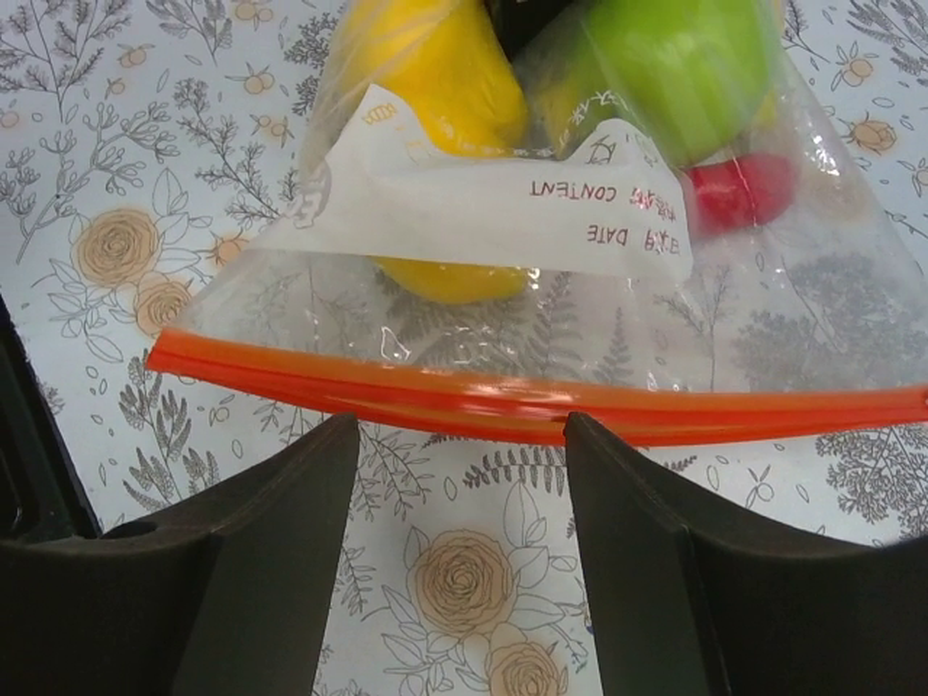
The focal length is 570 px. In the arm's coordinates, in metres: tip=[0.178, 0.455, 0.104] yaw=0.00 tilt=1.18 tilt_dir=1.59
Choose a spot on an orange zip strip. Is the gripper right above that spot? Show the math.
Orange zip strip: at (487, 406)
Spot straight below the gripper: (468, 466)
Gap right in the picture ~ 0.008 m
Gap up in the picture ~ 0.012 m
Picture right, in the arm's axes = (cos(yaw), sin(yaw)) = (cos(0.00), sin(0.00)) = (1.000, 0.000)
Picture up, in the arm's axes = (-sin(yaw), cos(yaw)) = (0.000, 1.000)
Move = gap right * picture right + gap up * picture up = 0.008 * (1.000, 0.000) + 0.012 * (0.000, 1.000) = (0.008, 0.012) m
New position = tip + move = (0.178, 0.455) + (0.008, 0.012) = (0.186, 0.467) m
Distance to move = sqrt(0.008**2 + 0.012**2) = 0.014 m
Lined up (within 0.02 m)? 0.014 < 0.02, so yes
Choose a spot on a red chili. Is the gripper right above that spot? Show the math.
Red chili: at (746, 192)
Spot straight below the gripper: (468, 466)
Gap right in the picture ~ 0.114 m
Gap up in the picture ~ 0.107 m
Picture right, in the arm's axes = (cos(yaw), sin(yaw)) = (cos(0.00), sin(0.00)) = (1.000, 0.000)
Picture up, in the arm's axes = (-sin(yaw), cos(yaw)) = (0.000, 1.000)
Move = gap right * picture right + gap up * picture up = 0.114 * (1.000, 0.000) + 0.107 * (0.000, 1.000) = (0.114, 0.107) m
New position = tip + move = (0.178, 0.455) + (0.114, 0.107) = (0.292, 0.562) m
Distance to move = sqrt(0.114**2 + 0.107**2) = 0.156 m
Lined up (within 0.02 m)? 0.156 >= 0.02, so no
